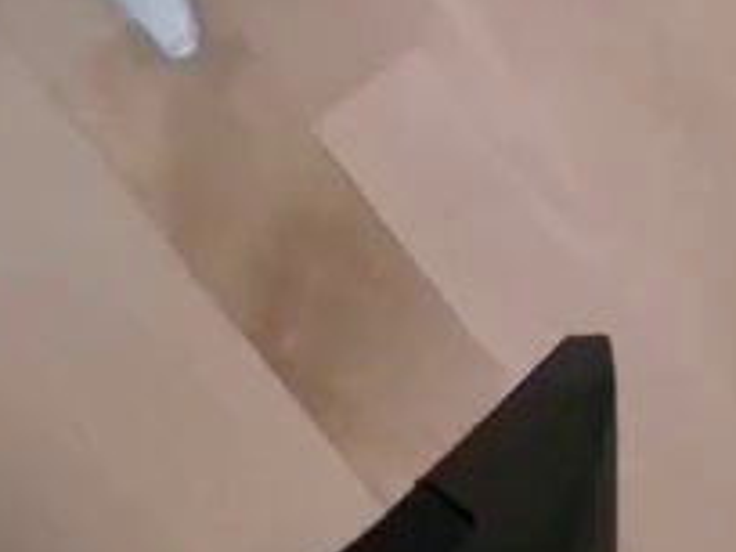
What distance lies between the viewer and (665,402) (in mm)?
334

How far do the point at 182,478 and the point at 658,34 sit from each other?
0.178 m

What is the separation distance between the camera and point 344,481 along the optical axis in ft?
1.077

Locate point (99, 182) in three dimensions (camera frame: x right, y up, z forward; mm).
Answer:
(-67, 25, 318)

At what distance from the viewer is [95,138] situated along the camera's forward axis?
0.318 m

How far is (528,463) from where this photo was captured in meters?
0.078

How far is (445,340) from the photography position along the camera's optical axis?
0.328 metres

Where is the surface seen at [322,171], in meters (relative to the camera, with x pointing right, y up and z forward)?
(-0.011, 0.028, 0.322)

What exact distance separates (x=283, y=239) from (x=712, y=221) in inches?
4.79

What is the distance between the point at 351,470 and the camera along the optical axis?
0.328 meters

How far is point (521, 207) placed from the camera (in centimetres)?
32.7

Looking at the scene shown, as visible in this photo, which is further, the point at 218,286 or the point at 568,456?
the point at 218,286

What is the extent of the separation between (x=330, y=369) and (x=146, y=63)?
9.4cm

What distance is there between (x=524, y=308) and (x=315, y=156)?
71 mm

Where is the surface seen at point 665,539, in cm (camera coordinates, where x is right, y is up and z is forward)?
(8.7, -7.7, 33.6)

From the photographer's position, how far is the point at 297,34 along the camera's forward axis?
319 millimetres

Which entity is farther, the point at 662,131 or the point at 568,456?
the point at 662,131

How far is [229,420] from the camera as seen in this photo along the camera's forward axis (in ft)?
1.067

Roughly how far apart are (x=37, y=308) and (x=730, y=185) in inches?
7.52

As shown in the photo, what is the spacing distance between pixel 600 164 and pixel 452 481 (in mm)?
262
